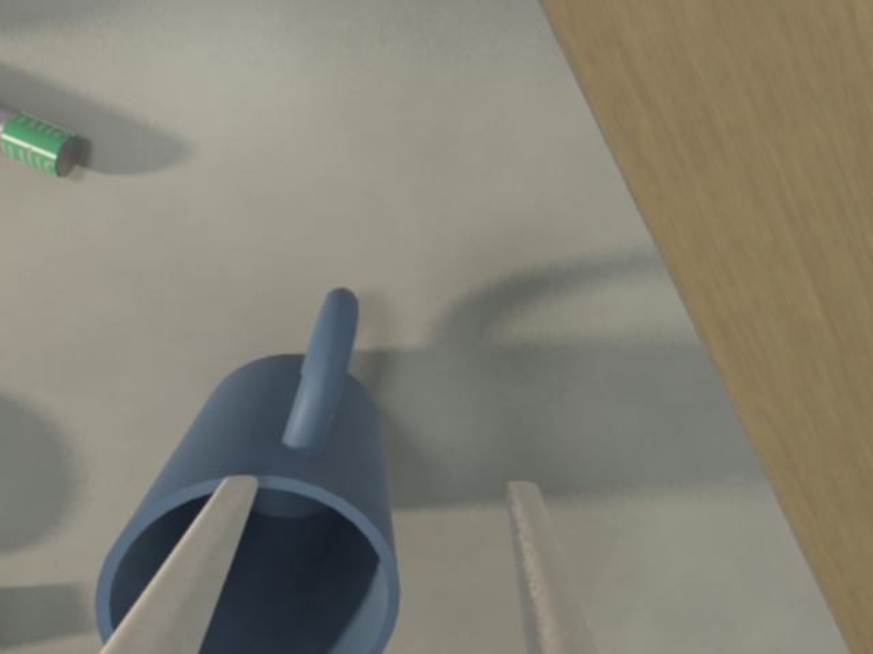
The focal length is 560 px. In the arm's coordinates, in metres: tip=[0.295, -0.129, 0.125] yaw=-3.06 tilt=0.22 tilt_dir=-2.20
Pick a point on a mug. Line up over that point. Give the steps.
Mug: pixel (287, 537)
Spot straight below the gripper: (369, 350)
Error right in the picture ≈ -0.031 m
Error up in the picture ≈ -0.067 m
Picture right, in the arm's axes = (cos(yaw), sin(yaw)) = (cos(-3.06), sin(-3.06)) = (-0.997, -0.082)
Picture up, in the arm's axes = (-sin(yaw), cos(yaw)) = (0.082, -0.997)
Move = error right · picture right + error up · picture up = -0.031 · (-0.997, -0.082) + (-0.067) · (0.082, -0.997) = (0.025, 0.069) m
Target = tip + move = (0.295, -0.129) + (0.025, 0.069) = (0.320, -0.060) m
Distance to move = √(0.025² + 0.069²) = 0.073 m
Lined up before moving (within 0.02 m)? 0.073 ≥ 0.02, so no
